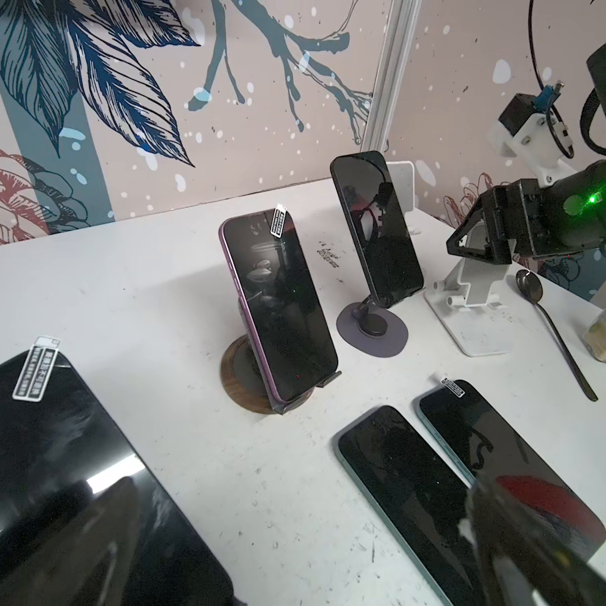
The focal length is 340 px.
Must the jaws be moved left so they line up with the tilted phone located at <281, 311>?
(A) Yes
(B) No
A
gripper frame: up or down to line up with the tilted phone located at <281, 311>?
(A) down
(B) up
A
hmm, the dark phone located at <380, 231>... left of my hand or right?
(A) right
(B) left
A
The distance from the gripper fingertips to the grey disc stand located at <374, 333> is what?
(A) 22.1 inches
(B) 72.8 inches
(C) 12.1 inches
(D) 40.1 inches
C
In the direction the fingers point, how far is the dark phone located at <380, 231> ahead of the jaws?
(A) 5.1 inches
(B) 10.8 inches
B
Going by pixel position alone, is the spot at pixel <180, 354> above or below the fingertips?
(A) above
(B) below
A
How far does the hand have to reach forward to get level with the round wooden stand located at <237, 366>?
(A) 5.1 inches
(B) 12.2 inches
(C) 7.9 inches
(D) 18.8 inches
C
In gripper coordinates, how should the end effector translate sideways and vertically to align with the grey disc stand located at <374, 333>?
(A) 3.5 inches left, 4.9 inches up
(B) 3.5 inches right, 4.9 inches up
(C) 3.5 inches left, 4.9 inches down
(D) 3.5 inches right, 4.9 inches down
D
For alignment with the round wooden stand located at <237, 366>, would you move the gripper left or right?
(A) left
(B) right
A
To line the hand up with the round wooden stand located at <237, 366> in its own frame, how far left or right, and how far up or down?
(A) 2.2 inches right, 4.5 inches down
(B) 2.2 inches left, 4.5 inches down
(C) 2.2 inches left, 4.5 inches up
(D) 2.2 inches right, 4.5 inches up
B
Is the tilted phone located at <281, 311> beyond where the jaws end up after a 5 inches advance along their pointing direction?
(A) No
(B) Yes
B
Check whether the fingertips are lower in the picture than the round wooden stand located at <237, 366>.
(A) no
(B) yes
B
